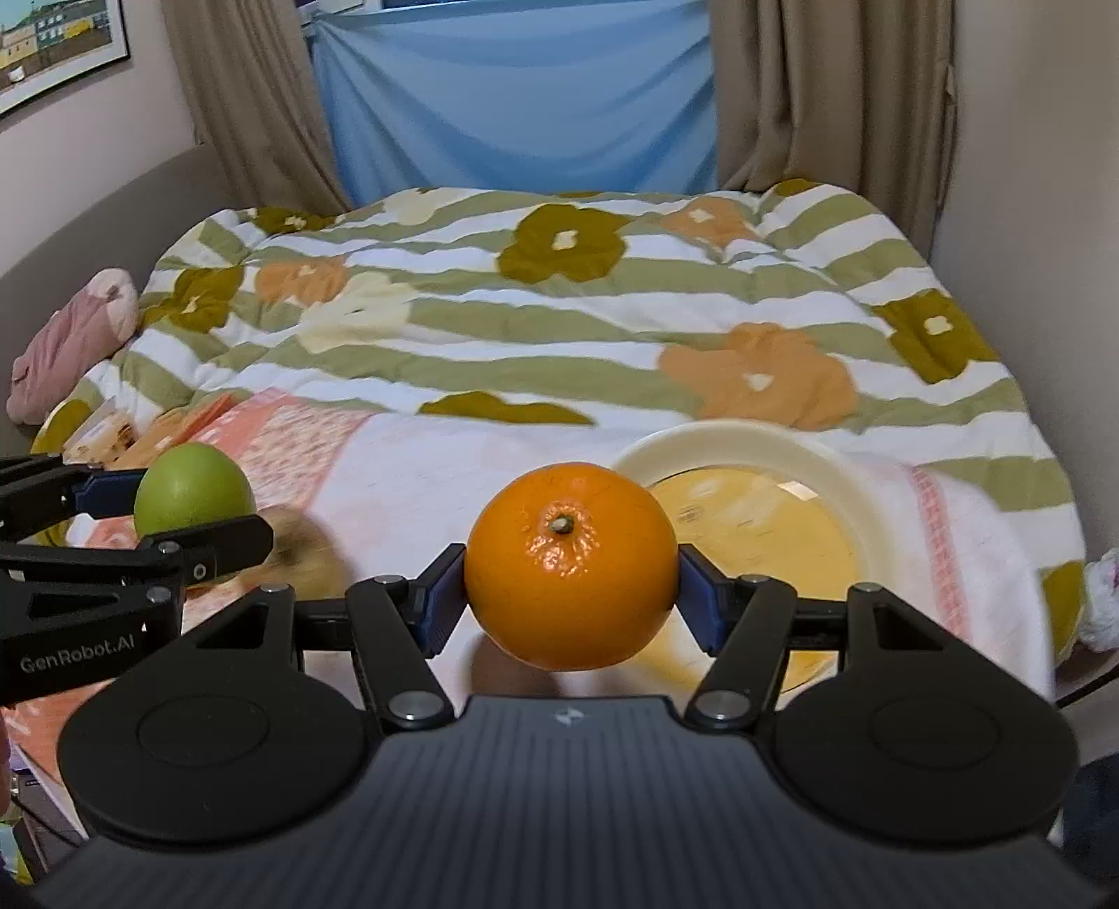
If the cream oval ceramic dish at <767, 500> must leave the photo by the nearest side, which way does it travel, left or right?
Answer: Right.
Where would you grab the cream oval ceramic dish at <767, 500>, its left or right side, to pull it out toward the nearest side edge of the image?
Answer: Right.
